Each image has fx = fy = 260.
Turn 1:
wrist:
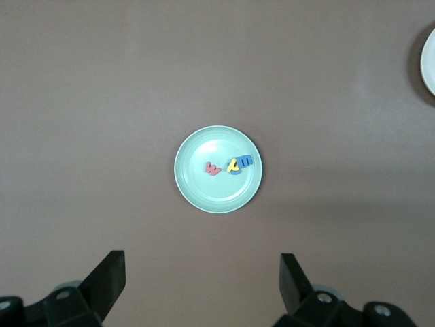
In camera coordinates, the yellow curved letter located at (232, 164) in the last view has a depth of 600 mm.
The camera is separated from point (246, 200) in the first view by 601 mm.
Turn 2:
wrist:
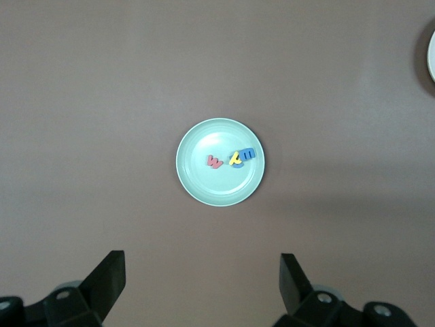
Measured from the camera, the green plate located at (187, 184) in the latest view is 612 mm away.
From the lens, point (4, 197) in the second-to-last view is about 675 mm away.
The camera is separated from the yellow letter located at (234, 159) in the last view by 595 mm.
